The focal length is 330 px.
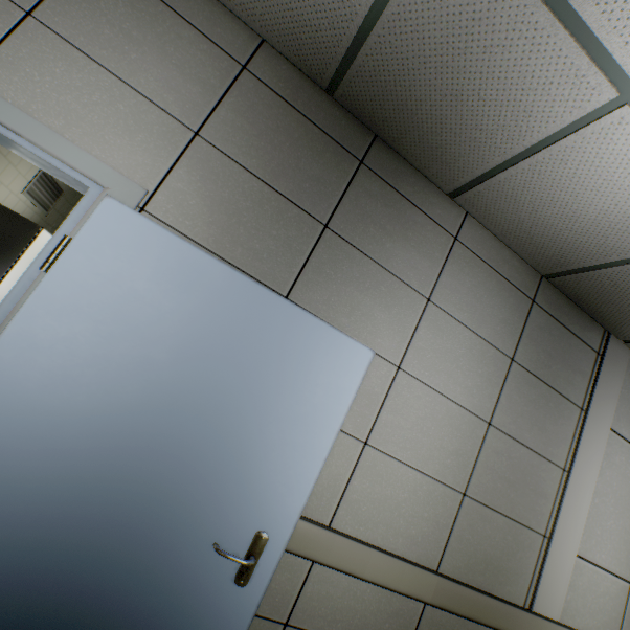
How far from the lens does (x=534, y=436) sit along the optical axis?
2.40 meters

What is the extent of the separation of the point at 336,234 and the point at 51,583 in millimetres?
1991

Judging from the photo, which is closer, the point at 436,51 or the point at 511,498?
the point at 436,51

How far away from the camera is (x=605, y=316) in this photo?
8.60ft

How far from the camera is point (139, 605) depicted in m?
1.29

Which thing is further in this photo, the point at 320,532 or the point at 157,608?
the point at 320,532

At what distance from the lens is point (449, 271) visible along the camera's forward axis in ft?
7.37

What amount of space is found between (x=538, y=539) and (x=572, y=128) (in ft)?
8.45

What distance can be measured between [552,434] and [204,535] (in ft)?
8.07

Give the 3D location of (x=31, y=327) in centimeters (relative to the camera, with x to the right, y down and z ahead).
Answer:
(-113, 5, 131)

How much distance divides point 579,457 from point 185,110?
347cm

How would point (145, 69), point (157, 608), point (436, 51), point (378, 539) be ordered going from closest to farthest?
point (157, 608), point (436, 51), point (145, 69), point (378, 539)

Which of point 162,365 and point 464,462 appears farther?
point 464,462

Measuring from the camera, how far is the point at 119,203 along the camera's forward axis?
4.81 ft

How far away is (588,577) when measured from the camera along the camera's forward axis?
98.4 inches

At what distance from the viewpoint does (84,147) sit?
1528mm

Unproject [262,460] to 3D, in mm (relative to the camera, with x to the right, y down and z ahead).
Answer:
(-241, 663, 1499)

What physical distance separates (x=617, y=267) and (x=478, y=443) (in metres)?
1.41

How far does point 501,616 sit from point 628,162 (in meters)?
2.69

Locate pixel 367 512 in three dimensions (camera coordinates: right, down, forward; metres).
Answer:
(0.30, 1.12, 1.89)

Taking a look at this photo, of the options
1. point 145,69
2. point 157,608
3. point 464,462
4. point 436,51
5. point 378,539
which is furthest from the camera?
point 464,462

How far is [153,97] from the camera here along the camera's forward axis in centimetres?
166

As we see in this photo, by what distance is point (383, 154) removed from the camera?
6.98 feet
